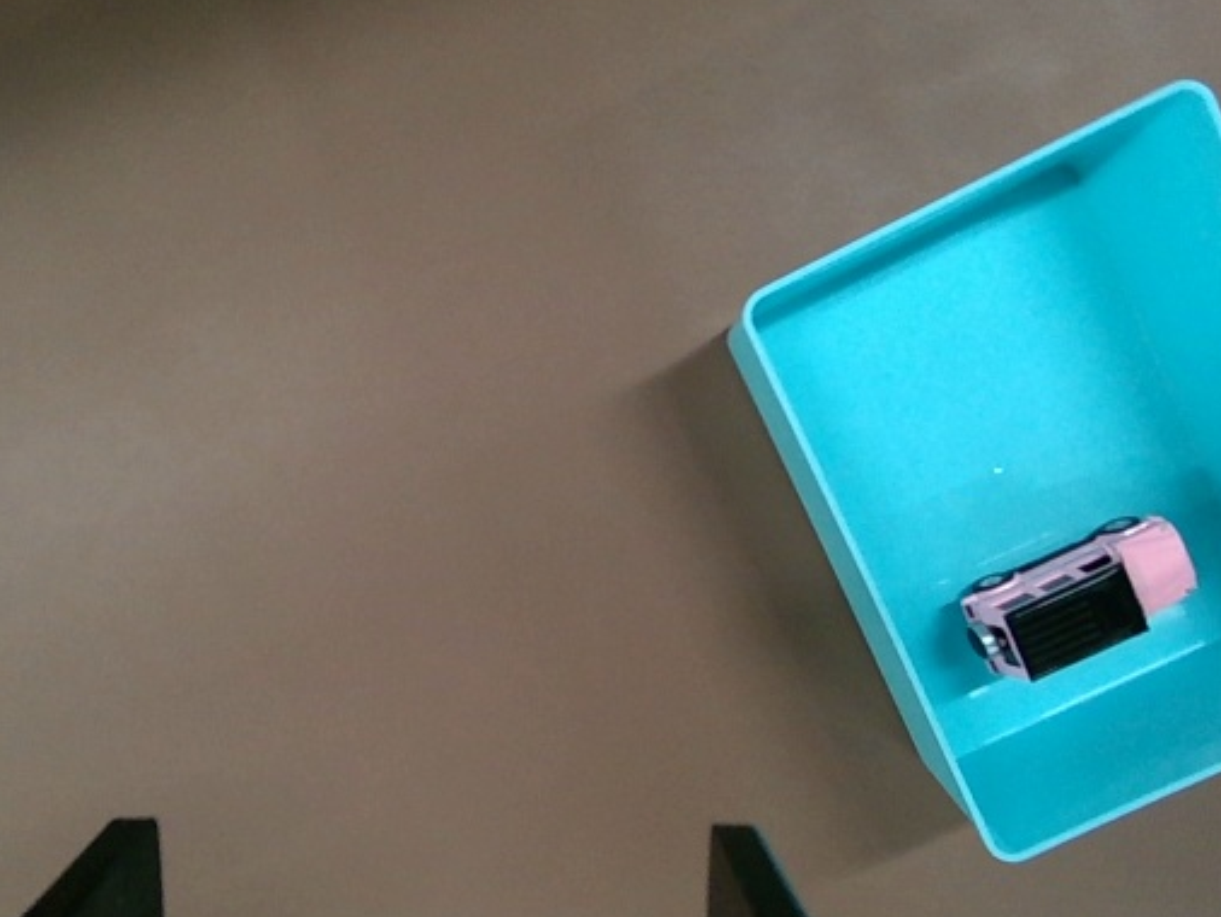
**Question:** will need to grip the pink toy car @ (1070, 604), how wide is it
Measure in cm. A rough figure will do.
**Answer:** 6

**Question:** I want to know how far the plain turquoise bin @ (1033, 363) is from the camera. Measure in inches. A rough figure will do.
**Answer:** 22

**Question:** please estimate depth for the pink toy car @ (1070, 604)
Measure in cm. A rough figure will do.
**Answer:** 51

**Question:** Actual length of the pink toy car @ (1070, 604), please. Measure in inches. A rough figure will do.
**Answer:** 5

